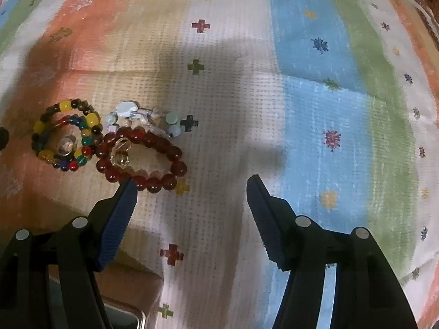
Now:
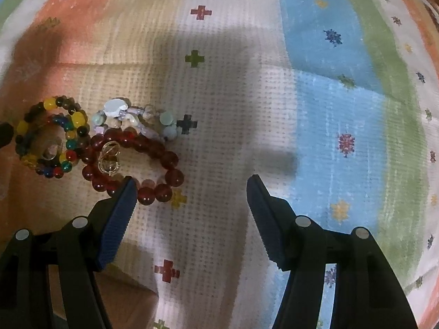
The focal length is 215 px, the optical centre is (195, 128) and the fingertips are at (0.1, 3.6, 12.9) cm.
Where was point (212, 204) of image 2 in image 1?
[212, 191]
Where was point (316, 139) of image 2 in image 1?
[303, 134]
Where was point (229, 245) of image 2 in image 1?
[228, 228]
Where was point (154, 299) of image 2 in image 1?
[159, 283]
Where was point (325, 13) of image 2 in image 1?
[314, 23]
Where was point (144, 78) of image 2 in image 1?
[152, 83]
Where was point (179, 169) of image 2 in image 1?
[182, 162]
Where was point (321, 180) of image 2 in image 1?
[309, 171]
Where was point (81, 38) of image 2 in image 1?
[93, 47]
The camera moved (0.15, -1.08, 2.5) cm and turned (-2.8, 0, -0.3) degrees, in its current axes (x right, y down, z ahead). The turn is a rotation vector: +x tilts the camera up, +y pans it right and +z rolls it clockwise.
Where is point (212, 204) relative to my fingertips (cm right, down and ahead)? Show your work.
Match in image 1: (212, 191)
Lens distortion: small
Corrected for the turn = (212, 191) rotated by (2.8, 0, 0.3) degrees = (211, 180)
Shift in y = 180 - 204 = -24 px
Pixels from centre = 180 - 128 = 52 px
Depth = (focal length * move down - pixels from centre * move ahead) / shift = (215 * (-1.08) - 52 * 2.5) / (-24) = (-232.2 - 130) / (-24) = -362.2 / (-24) = 15.1 cm
Right of the camera: about 1.2 cm
Down from the camera: about 5.6 cm
From the fingertips = (right, down, depth) - fingertips = (1.2, 5.6, 15.1) - (0.1, 3.6, 12.9) = (1.1, 2.0, 2.2) cm
Would the fingertips close on that exact spot? no
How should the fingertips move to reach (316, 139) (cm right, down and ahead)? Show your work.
Match in image 1: (303, 134)
Lens distortion: significant, but it mostly cancels in the depth
Corrected for the turn = (303, 134) rotated by (2.8, 0, 0.3) degrees = (303, 124)
Shift in y = 124 - 139 = -15 px
Pixels from centre = 124 - 128 = -4 px
Depth = (focal length * move down - pixels from centre * move ahead) / shift = (215 * (-1.08) - (-4) * 2.5) / (-15) = (-232.2 - (-10)) / (-15) = -222.2 / (-15) = 14.8 cm
Right of the camera: about 9.4 cm
Down from the camera: about 0.8 cm
From the fingertips = (right, down, depth) - fingertips = (9.4, 0.8, 14.8) - (0.1, 3.6, 12.9) = (9.3, -2.8, 1.9) cm
Would the fingertips close on that exact spot? no
